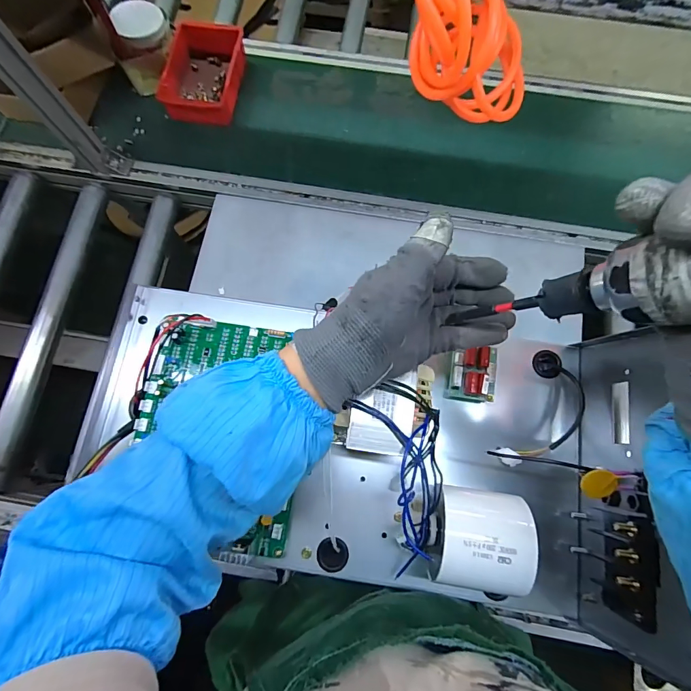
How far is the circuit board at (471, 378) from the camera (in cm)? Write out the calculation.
Edge pixels: (472, 349), (471, 401)
Real span ≈ 5.2 cm
Apparent span = √((472 - 471)² + (401 - 349)²) = 52 px
Focal length ≈ 380 px
Distance = focal length × real span / apparent span = 380 × 5.2 / 52 = 38.0 cm
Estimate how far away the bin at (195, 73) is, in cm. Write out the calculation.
Edge pixels: (200, 22), (200, 124)
Real span ≈ 20.6 cm
Apparent span = 124 - 22 = 102 px
Distance = focal length × real span / apparent span = 380 × 20.6 / 102 = 76.7 cm
